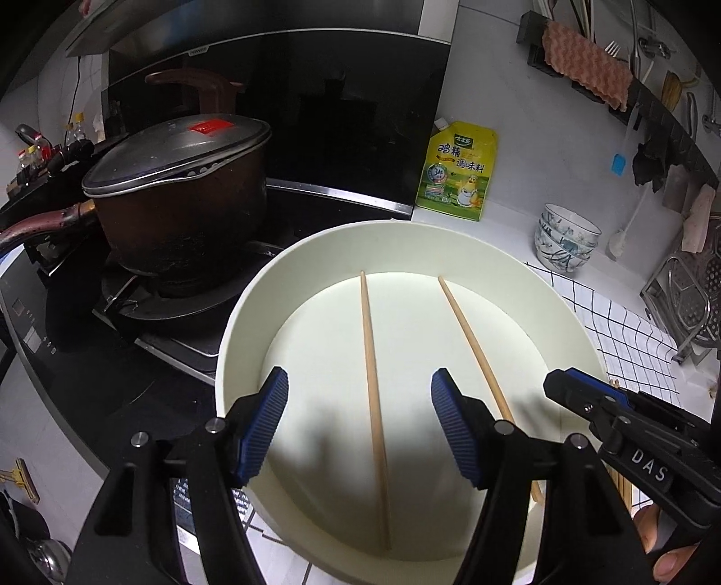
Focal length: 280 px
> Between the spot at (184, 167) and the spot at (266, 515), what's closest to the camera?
The spot at (266, 515), I think.
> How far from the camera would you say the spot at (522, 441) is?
6.5 centimeters from the camera.
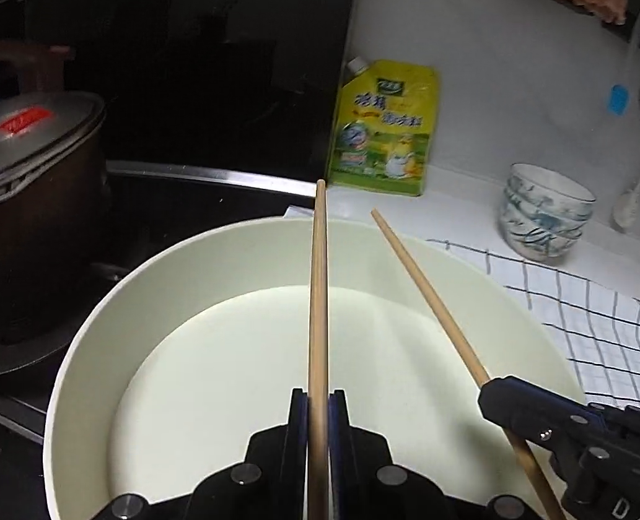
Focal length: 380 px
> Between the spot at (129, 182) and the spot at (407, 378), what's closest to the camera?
The spot at (407, 378), I think.
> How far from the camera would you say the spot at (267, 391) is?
22.1 centimeters from the camera.
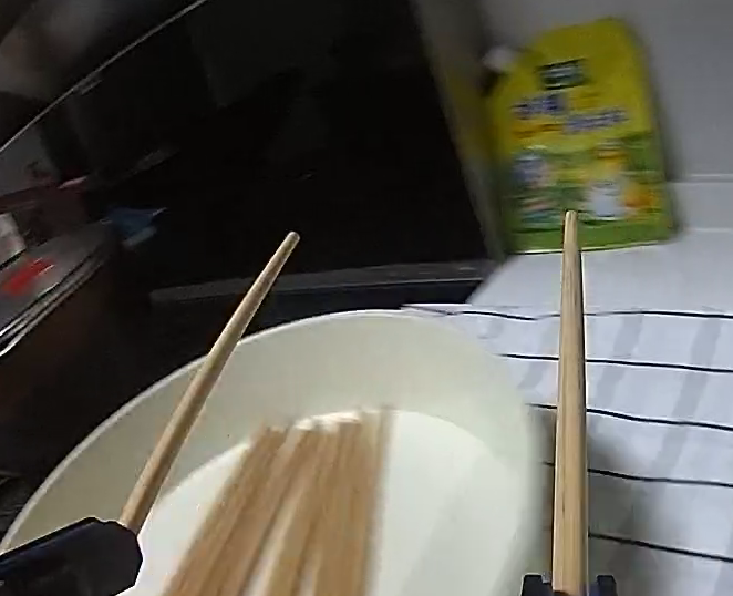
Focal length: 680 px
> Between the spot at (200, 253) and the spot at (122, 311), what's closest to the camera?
The spot at (122, 311), I think.
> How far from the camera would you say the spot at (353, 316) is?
35.9 centimeters from the camera.
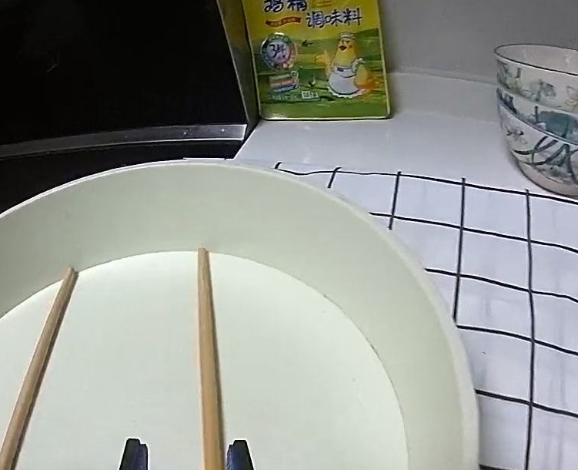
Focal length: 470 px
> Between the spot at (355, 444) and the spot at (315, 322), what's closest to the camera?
The spot at (355, 444), I think.
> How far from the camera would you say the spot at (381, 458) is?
17.1 centimeters from the camera.
